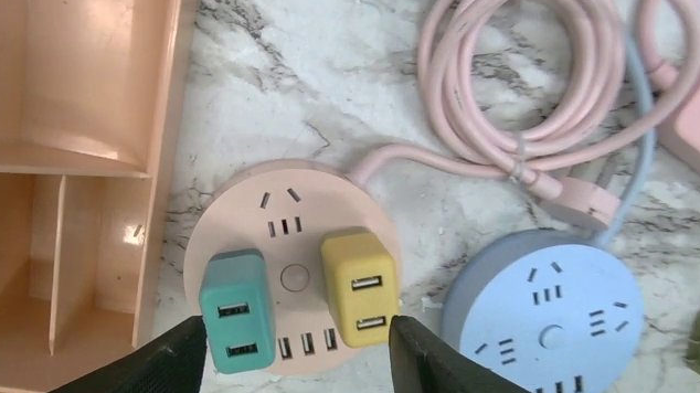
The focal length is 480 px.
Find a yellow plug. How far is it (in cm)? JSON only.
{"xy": [360, 274], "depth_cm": 18.9}
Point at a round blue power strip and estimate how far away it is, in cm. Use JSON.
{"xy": [542, 318], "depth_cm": 25.9}
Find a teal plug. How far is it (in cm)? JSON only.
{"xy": [233, 290], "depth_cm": 18.6}
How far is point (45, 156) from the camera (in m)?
0.19
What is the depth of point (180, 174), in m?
0.24
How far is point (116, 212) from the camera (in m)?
0.23
